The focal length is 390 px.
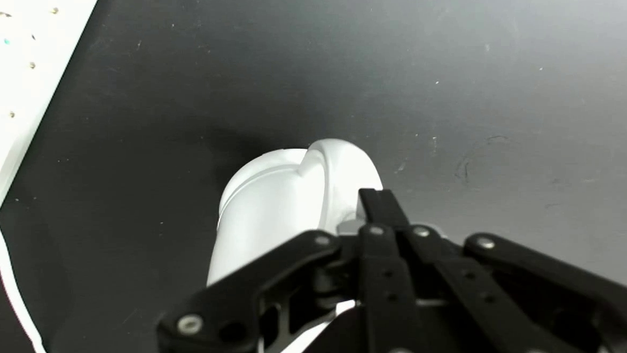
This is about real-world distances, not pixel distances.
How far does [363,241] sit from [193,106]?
23.2cm

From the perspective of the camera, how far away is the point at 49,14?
24.7 cm

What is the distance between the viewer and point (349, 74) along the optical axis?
312mm

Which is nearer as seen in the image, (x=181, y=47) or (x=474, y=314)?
(x=474, y=314)

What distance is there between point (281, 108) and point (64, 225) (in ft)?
0.74

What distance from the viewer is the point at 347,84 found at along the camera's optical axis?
1.035 feet

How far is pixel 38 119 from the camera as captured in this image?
298 millimetres

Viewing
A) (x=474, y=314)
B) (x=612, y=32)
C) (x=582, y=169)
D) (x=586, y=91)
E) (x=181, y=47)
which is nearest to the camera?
(x=474, y=314)

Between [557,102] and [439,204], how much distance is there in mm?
133

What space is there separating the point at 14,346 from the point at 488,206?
1.685 ft

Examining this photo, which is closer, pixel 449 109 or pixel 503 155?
pixel 449 109

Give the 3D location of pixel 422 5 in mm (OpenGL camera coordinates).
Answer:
(81, 127, -292)

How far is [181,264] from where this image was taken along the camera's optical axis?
0.38m

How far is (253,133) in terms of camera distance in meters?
0.33

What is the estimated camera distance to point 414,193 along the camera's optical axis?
1.223 ft

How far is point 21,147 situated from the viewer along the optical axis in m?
0.30

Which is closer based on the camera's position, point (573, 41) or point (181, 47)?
point (181, 47)

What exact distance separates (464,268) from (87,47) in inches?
11.68

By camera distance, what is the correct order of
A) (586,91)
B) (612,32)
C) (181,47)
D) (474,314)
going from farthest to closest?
(586,91) > (612,32) > (181,47) > (474,314)

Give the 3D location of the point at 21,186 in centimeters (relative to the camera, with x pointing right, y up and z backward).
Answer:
(-24.8, -0.8, -32.8)

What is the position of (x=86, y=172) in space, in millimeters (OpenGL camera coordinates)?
(-193, 3, -329)

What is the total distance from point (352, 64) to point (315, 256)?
0.23 meters

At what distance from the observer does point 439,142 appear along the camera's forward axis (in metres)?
0.35
